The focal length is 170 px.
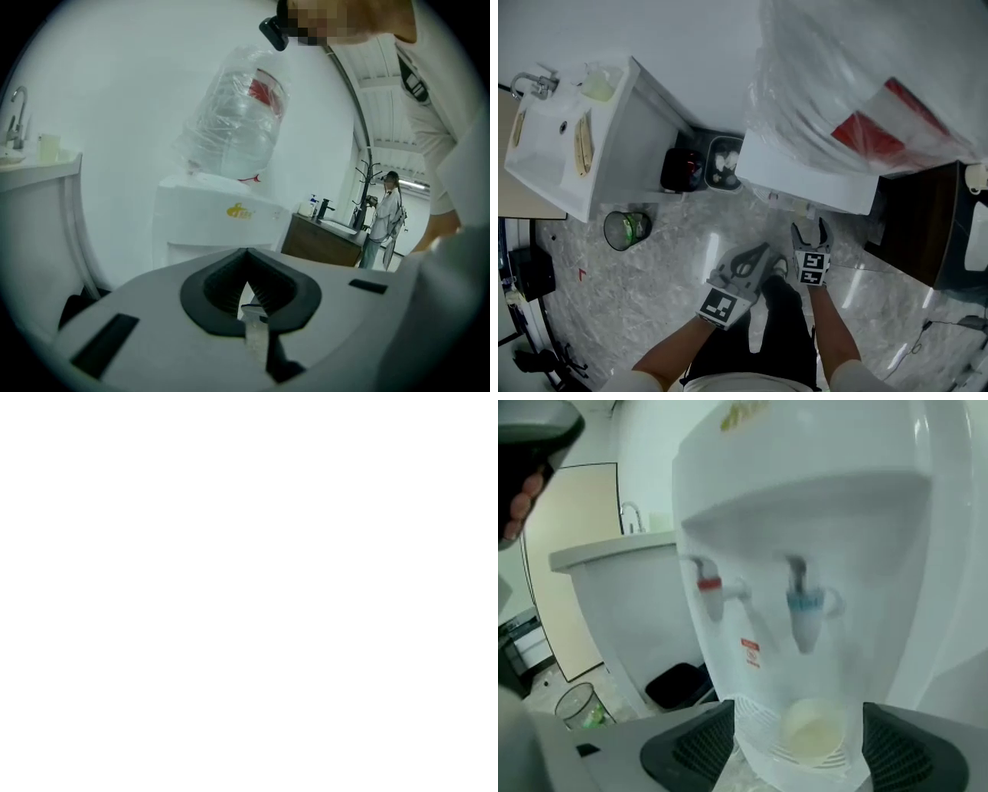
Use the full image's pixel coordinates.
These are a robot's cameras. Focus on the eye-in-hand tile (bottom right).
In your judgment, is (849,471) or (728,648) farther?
(728,648)

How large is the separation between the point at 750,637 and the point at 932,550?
21.1cm

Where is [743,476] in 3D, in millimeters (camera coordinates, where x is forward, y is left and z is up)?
(143, 5, 106)

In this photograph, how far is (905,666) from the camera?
8.9 centimetres

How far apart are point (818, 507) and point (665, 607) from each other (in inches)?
27.66

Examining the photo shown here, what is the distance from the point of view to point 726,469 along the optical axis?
153 mm

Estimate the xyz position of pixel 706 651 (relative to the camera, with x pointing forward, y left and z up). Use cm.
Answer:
(27.6, 6.1, -8.8)

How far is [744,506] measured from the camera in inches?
6.20

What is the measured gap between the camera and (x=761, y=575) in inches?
7.20

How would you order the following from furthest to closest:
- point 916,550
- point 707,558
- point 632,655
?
1. point 632,655
2. point 707,558
3. point 916,550

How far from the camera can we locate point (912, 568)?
7.9 centimetres

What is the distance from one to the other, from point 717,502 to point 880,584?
170mm

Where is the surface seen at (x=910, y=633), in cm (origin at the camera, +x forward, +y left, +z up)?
(8.4, -11.8, -2.5)

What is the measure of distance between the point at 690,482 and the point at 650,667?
2.366 ft

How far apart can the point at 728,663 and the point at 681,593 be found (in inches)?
21.36

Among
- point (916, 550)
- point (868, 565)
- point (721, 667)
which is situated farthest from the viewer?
point (721, 667)

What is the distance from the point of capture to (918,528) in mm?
70

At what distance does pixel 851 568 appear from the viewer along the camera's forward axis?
11.4cm

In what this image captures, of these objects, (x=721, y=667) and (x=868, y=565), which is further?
(x=721, y=667)

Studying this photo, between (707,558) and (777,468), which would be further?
(707,558)

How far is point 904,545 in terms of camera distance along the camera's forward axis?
81 millimetres

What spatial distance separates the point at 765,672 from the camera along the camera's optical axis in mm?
227

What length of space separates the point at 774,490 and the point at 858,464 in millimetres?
66
